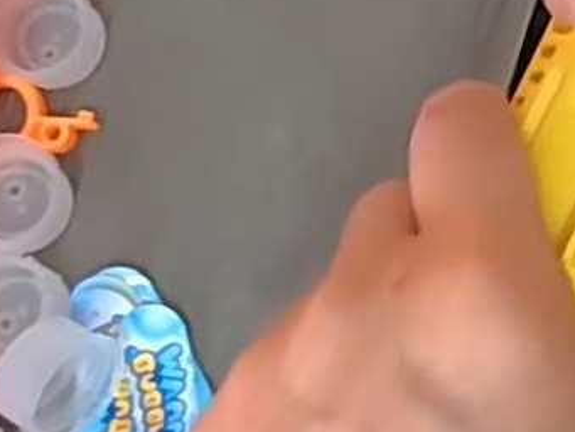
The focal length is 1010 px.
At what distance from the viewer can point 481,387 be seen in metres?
0.124

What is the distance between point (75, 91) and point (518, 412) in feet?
0.643

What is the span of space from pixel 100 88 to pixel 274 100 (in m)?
0.047

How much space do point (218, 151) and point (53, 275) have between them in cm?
5.3

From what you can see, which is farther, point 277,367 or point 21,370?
point 21,370

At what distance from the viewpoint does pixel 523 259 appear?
0.428 ft

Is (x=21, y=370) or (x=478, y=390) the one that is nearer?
(x=478, y=390)

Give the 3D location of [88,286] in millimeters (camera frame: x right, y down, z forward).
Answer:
(-49, 18, 271)

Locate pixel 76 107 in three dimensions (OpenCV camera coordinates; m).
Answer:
(-0.056, -0.030, 0.290)

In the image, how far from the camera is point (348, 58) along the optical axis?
279 millimetres

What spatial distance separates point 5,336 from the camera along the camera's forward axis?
0.917 feet

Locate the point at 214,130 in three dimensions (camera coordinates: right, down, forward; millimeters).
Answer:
(-19, -23, 284)

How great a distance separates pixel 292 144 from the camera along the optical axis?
280mm

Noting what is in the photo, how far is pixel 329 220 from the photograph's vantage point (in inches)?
10.84

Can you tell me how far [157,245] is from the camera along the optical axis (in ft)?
0.922

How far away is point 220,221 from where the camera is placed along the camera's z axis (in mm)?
280

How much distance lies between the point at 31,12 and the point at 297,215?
91mm

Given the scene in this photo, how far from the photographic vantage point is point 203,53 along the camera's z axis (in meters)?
0.286

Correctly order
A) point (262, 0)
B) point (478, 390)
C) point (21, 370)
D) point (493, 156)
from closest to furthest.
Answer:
1. point (478, 390)
2. point (493, 156)
3. point (21, 370)
4. point (262, 0)

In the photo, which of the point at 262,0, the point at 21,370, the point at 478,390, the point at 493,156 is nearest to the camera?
the point at 478,390

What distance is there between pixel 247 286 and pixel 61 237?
51 millimetres

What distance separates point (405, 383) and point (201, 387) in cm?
14.5

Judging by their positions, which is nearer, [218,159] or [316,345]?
[316,345]
